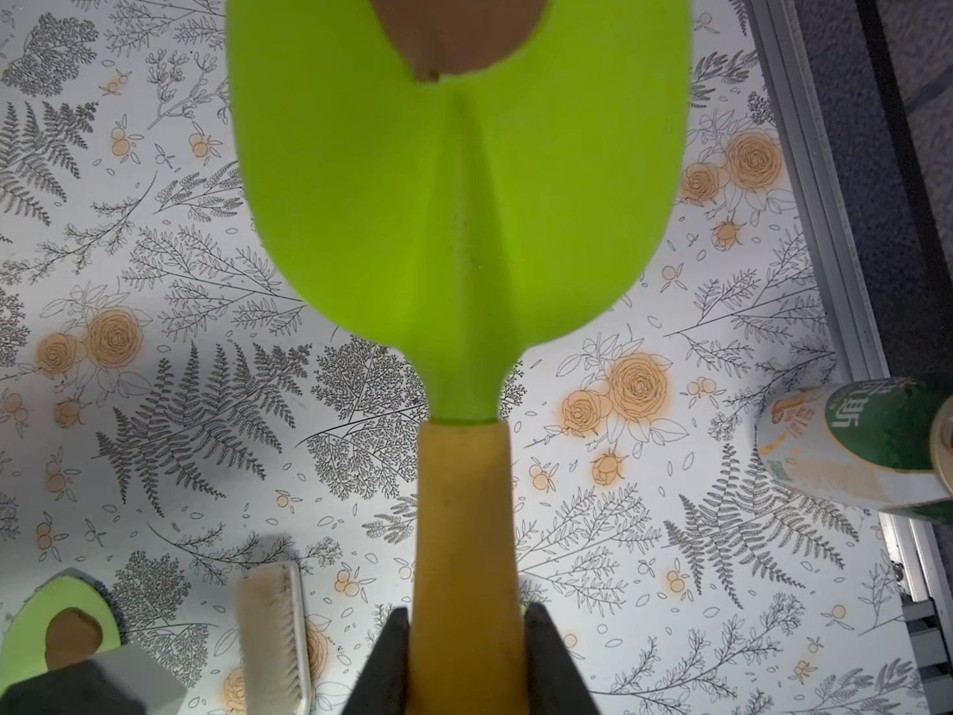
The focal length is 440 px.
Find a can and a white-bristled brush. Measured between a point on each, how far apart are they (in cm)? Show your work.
Can: at (935, 447), depth: about 18.1 cm
White-bristled brush: at (272, 650), depth: about 26.4 cm
Gap in the image plane: about 33.7 cm
Depth gap = 26.4 - 18.1 = 8.3 cm
Distance = sqrt(gap in the image plane^2 + depth gap^2) = sqrt(33.7^2 + 8.3^2) = 34.7 cm
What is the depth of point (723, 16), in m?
0.317
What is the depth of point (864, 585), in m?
0.285
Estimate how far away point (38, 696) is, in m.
0.126
